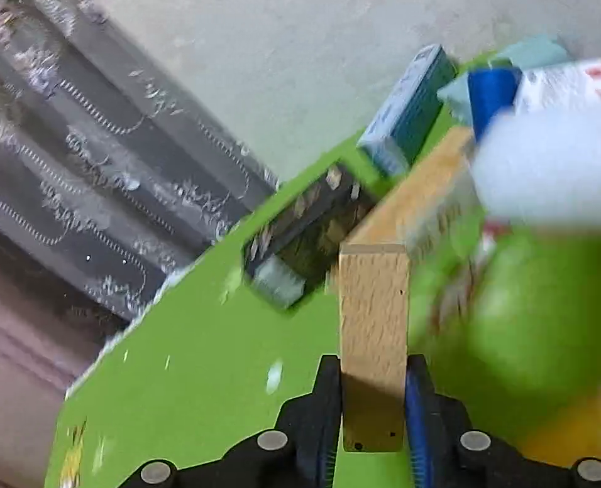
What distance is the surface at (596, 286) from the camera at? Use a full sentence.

The surface at (596, 286) lies at roughly 11.2 cm from the camera.

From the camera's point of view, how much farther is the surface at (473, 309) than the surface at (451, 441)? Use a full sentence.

The difference in camera distance, the surface at (473, 309) minus the surface at (451, 441), is 7.7 cm.

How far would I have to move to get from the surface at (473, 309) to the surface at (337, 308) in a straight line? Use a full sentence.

As the crow flies, the surface at (473, 309) to the surface at (337, 308) is 8.1 cm.

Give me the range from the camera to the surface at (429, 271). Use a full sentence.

The range from the camera to the surface at (429, 271) is 17.8 cm.

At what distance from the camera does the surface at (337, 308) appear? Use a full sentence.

In camera coordinates, the surface at (337, 308) has a depth of 21.0 cm.

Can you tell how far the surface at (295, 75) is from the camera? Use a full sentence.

From the viewpoint of this photo, the surface at (295, 75) is 31.7 cm away.

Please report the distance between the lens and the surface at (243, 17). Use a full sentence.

The z-distance from the camera to the surface at (243, 17) is 28.2 cm.

